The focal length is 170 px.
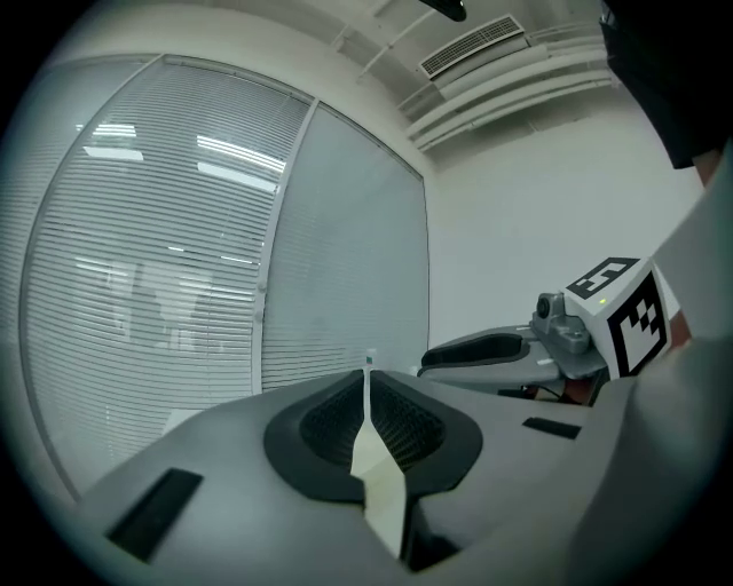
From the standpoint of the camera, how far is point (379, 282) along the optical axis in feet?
3.222

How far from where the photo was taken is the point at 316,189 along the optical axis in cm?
76.0

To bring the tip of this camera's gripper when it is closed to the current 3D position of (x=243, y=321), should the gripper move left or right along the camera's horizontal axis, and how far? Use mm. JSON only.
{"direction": "left", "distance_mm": 451}

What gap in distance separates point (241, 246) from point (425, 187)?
62.34 inches

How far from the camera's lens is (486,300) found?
1056 millimetres

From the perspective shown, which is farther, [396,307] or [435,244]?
[435,244]

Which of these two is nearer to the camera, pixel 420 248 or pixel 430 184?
pixel 420 248

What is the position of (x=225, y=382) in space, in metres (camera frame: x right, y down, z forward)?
(-0.501, 0.328, 0.453)

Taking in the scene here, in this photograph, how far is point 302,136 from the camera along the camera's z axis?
70.1 centimetres

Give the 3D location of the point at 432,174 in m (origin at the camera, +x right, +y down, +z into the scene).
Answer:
(0.664, -1.207, 1.559)

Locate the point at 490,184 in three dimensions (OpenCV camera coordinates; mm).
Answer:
(1000, -860, 1118)

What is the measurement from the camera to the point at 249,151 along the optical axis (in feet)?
1.779

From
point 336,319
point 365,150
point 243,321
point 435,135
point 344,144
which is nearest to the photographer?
point 243,321

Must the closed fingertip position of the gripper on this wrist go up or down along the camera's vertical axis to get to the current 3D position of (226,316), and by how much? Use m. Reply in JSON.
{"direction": "down", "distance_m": 0.041}

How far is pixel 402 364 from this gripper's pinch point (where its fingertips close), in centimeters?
105.8

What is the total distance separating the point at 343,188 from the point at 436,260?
911mm

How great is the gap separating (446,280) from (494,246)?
0.440 m

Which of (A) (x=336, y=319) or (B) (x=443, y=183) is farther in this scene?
(B) (x=443, y=183)

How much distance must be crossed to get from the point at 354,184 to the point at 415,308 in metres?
0.899

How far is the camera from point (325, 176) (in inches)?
31.45

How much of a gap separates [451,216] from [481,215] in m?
0.252

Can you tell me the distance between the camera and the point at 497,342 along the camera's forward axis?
5.54 inches

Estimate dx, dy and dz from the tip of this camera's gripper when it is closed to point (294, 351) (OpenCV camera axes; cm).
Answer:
(-30.5, 19.9, 52.8)

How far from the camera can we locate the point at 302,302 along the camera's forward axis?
2.242ft

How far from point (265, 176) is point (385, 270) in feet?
2.567

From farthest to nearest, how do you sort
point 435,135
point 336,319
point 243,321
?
point 435,135 → point 336,319 → point 243,321

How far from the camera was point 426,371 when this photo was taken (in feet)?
0.410
